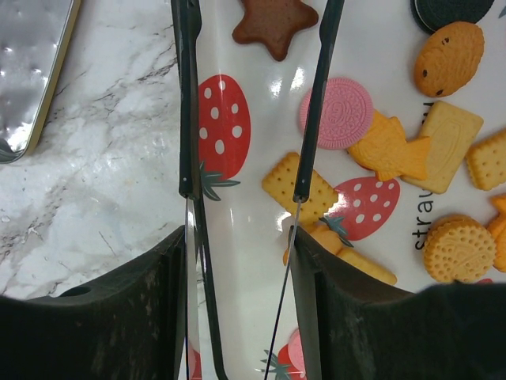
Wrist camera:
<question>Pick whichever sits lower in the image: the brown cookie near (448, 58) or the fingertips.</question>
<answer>The fingertips</answer>
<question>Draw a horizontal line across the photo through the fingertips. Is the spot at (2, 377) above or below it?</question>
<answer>Below</answer>
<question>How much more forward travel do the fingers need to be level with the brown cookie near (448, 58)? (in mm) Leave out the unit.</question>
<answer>99</answer>
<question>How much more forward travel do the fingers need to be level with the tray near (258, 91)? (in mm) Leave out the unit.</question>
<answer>97</answer>
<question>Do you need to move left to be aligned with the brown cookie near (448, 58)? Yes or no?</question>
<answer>No</answer>
